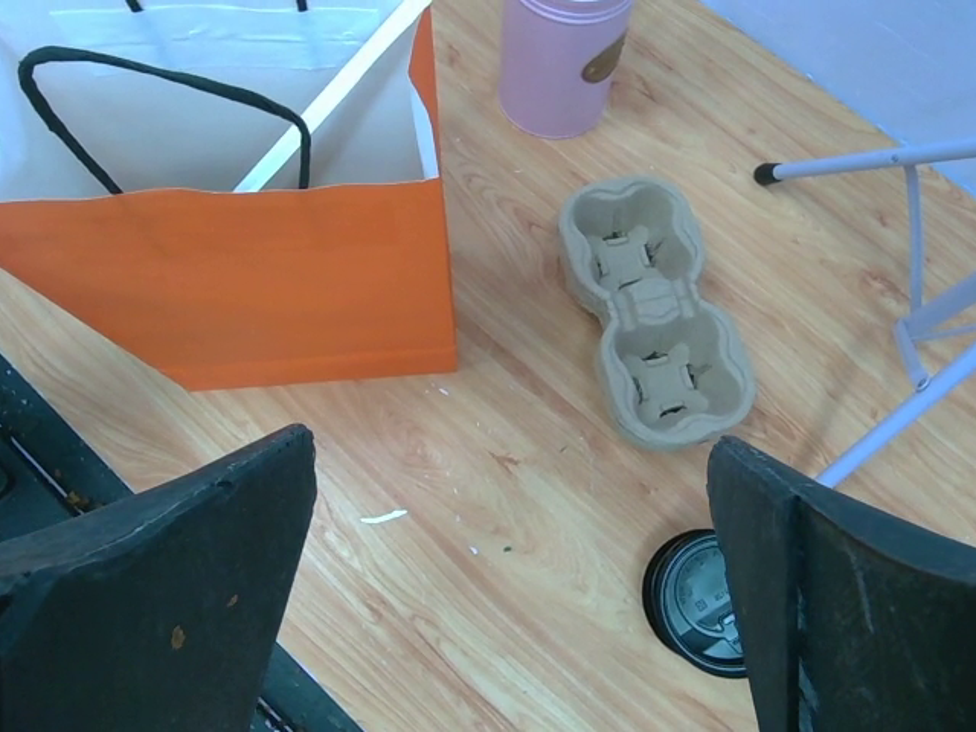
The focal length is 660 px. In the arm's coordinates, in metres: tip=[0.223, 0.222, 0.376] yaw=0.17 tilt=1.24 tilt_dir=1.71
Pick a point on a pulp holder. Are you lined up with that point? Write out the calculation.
Pulp holder: pixel (674, 369)
Where the gripper would land if lowered straight down: (485, 559)
Gap right in the picture ≈ 0.144 m
Gap up in the picture ≈ 0.141 m
Picture right, in the arm's axes = (cos(yaw), sin(yaw)) = (cos(0.17), sin(0.17)) = (0.986, 0.169)
Picture up, in the arm's axes = (-sin(yaw), cos(yaw)) = (-0.169, 0.986)
Move = gap right * picture right + gap up * picture up = 0.144 * (0.986, 0.169) + 0.141 * (-0.169, 0.986) = (0.118, 0.163) m
New position = tip + move = (0.223, 0.222) + (0.118, 0.163) = (0.341, 0.385) m
Distance to move = sqrt(0.118^2 + 0.163^2) = 0.201 m
Lined up (within 0.02 m)? 0.201 >= 0.02, so no
